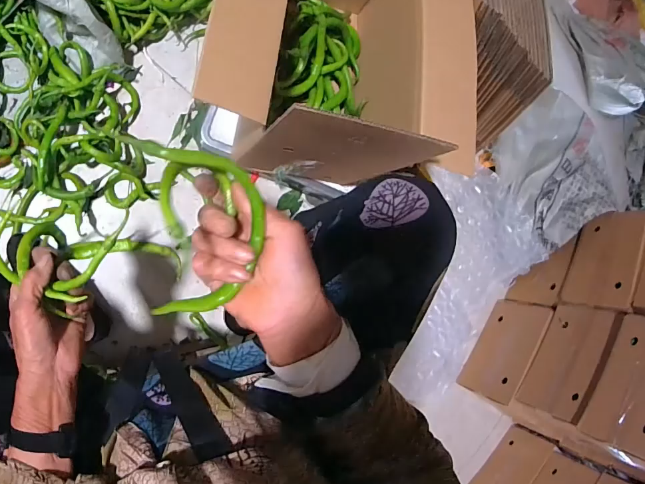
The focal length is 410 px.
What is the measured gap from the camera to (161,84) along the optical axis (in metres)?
0.670

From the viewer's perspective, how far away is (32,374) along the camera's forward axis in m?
0.279

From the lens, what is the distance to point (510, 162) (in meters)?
0.870

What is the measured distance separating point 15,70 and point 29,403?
634 mm

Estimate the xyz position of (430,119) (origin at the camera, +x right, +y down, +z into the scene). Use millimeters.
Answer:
(139, -147, 482)

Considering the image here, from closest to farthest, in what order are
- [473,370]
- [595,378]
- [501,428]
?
1. [595,378]
2. [473,370]
3. [501,428]

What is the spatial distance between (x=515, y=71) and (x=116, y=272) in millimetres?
746

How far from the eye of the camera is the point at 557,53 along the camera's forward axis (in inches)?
43.77

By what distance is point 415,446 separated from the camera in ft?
1.123

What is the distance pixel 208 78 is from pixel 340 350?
27.0cm

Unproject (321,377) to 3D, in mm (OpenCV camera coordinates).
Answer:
(3, 104, 305)

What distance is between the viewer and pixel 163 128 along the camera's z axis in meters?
0.674

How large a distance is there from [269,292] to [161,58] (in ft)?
1.939

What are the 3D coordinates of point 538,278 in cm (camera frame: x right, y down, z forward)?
(55.1, 9.7, 92.9)

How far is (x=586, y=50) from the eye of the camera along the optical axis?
1154 millimetres

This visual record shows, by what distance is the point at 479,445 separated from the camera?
1.018 meters

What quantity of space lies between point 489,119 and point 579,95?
2.464 feet

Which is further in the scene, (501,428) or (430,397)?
(501,428)

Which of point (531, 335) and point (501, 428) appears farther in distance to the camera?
point (501, 428)

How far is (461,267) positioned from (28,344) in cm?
82.1

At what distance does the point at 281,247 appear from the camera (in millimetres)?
290

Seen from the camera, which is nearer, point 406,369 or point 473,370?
point 406,369

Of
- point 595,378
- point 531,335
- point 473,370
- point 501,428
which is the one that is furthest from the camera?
point 501,428
